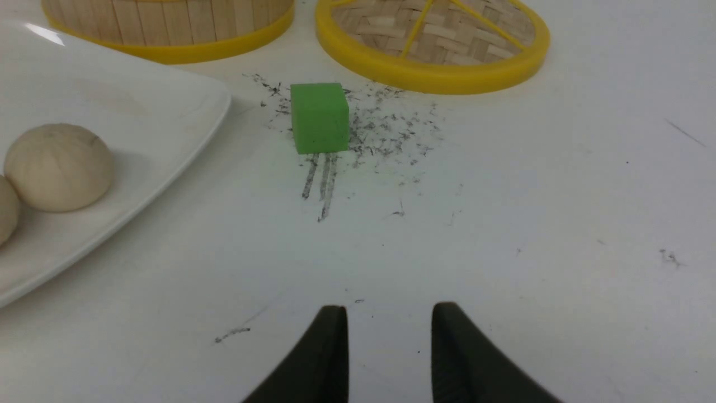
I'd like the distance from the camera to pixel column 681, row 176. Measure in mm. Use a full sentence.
The distance between the lens and pixel column 681, row 176 is 355 mm.
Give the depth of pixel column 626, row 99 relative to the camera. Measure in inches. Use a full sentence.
From where the picture was taken, pixel column 626, row 99 is about 16.8 in away.
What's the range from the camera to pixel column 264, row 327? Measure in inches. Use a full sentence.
The distance between the lens and pixel column 264, row 327 is 9.6 in.
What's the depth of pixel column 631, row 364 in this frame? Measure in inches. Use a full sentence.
Seen from the camera, pixel column 631, row 364 lies at a depth of 9.6 in.
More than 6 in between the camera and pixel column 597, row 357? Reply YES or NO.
YES.
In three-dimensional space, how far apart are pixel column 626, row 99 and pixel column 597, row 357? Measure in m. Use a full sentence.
The distance of pixel column 626, row 99 from pixel column 597, row 357 is about 0.266 m.
